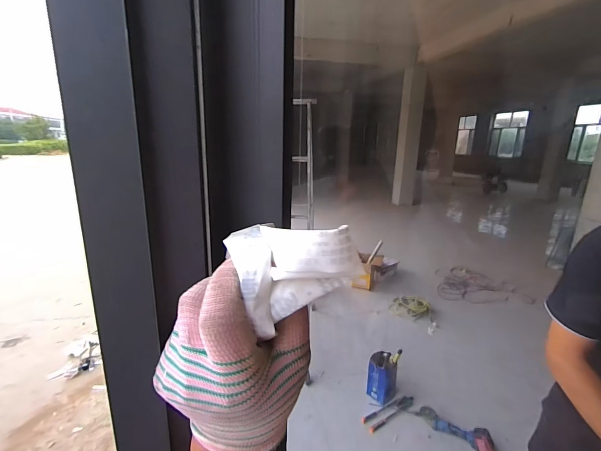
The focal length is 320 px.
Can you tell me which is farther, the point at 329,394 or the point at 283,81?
the point at 329,394

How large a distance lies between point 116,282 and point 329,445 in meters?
2.014

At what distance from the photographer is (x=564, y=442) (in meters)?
1.008

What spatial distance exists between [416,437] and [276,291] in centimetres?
218.5

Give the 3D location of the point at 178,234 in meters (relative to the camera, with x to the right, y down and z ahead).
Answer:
(-0.090, 0.007, 0.233)

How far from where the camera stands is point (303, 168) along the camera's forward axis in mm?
2221

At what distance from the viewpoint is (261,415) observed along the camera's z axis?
0.201 metres

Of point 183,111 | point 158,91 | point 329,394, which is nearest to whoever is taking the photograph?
point 158,91

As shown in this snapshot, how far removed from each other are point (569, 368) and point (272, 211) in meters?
0.892

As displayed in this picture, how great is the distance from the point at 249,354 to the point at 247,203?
13.3 centimetres

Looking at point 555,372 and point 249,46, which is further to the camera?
point 555,372

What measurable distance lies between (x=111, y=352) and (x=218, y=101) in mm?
213

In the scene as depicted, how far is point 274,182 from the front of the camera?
10.44 inches

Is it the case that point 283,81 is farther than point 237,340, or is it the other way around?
point 283,81

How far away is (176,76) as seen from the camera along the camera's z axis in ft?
0.728

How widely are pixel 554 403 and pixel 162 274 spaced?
1.354 meters

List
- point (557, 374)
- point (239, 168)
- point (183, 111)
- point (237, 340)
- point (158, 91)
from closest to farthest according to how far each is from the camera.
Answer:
1. point (237, 340)
2. point (158, 91)
3. point (183, 111)
4. point (239, 168)
5. point (557, 374)

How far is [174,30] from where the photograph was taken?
21.5 centimetres

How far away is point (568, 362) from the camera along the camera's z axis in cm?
75.4

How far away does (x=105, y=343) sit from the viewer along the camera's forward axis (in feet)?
0.779

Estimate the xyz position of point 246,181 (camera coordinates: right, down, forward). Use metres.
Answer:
(-0.046, -0.037, 0.271)

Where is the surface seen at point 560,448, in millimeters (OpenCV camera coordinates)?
(835, 716, 1019)

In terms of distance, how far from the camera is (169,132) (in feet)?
0.725
